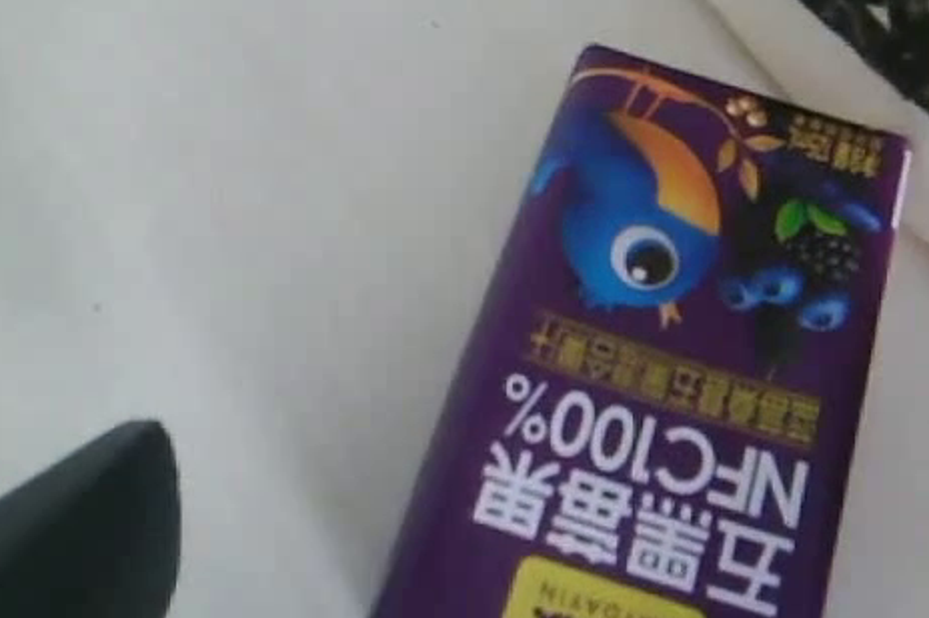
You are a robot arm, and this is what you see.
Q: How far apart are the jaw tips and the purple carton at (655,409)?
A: 1.3cm.
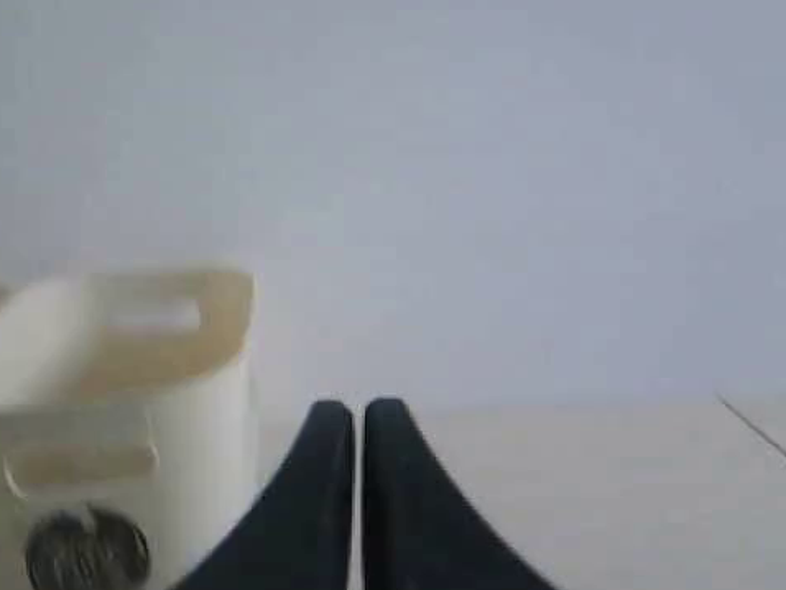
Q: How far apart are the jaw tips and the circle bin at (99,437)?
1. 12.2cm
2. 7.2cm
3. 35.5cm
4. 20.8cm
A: 3
